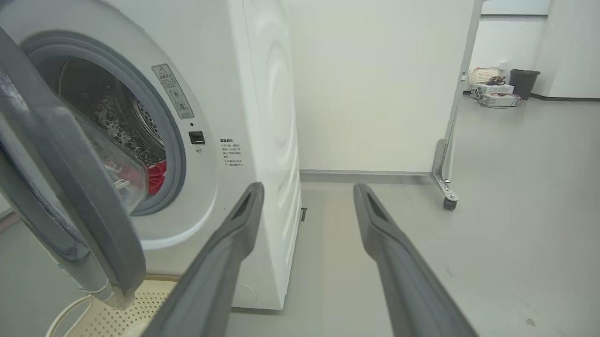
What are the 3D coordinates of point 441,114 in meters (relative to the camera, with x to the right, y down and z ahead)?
(0.540, -0.266, 0.859)

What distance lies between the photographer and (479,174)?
109.0 centimetres

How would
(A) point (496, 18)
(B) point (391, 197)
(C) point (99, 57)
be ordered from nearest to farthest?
(C) point (99, 57) → (B) point (391, 197) → (A) point (496, 18)

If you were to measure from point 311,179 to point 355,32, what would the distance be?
0.640m

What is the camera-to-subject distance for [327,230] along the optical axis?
0.818m

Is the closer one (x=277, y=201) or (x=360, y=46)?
(x=277, y=201)

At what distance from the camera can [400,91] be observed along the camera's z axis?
83.8 cm

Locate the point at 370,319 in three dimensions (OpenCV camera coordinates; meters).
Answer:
(0.168, 0.323, 0.534)

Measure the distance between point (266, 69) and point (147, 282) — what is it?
51.8 centimetres

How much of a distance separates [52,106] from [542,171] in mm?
1659

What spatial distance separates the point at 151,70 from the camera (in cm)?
31.0

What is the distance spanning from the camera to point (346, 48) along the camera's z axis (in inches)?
31.26

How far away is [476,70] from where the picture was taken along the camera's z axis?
255.5 centimetres

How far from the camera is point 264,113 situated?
38.4cm

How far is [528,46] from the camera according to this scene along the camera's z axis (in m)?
2.367

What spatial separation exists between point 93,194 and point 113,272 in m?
0.088

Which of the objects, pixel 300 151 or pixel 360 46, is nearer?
pixel 360 46

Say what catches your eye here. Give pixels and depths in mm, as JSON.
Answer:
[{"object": "caster", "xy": [450, 204], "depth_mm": 856}, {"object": "bin", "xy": [522, 82], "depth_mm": 2348}]
